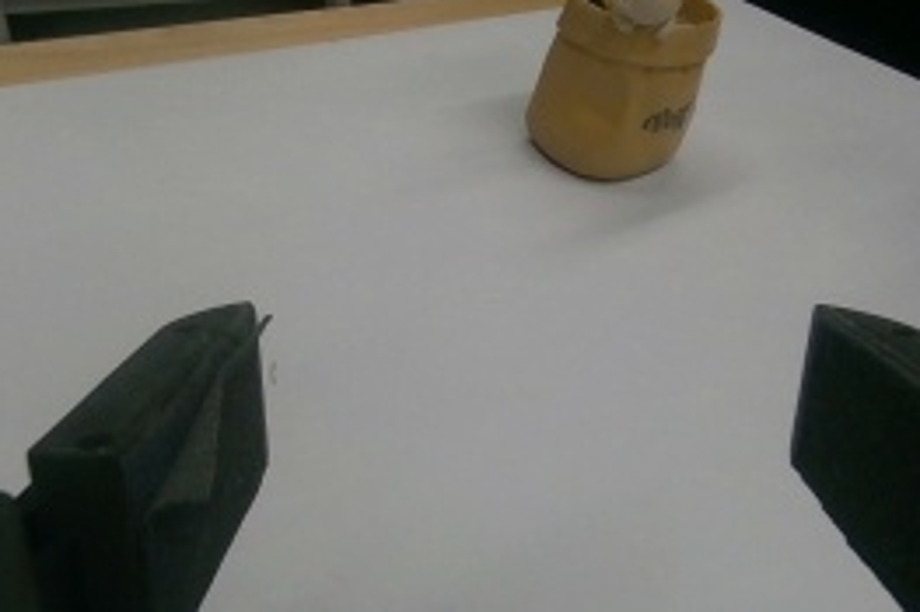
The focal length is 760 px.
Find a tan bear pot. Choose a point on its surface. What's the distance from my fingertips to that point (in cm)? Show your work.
Where the fingertips would meet: at (523, 365), depth: about 11.4 cm
Tan bear pot: at (610, 113), depth: about 35.6 cm
Ahead = object depth - fingertip depth = 35.6 - 11.4 = 24.2 cm
Right of the fingertips: about 6.1 cm
Down from the fingertips: about -10.2 cm
Total distance = sqrt(ahead^2 + right^2 + down^2) = sqrt(24.2^2 + 6.1^2 + (-10.2)^2) = 27.0 cm
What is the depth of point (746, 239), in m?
0.358
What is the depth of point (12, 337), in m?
0.245
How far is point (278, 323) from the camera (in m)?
0.270
